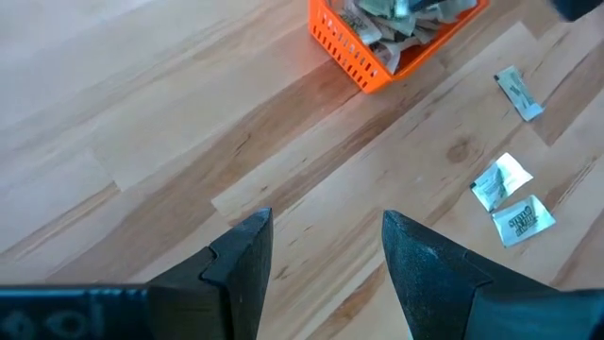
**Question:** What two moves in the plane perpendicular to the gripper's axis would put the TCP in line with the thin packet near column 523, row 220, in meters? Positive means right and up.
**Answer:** (0.211, -0.094)

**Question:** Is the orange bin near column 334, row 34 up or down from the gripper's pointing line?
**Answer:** up

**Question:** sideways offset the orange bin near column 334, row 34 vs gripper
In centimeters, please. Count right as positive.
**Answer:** 1.6

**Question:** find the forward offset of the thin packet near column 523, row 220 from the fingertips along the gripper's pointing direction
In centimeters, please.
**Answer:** 17.6

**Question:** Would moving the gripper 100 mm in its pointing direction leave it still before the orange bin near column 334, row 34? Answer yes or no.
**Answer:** Yes.

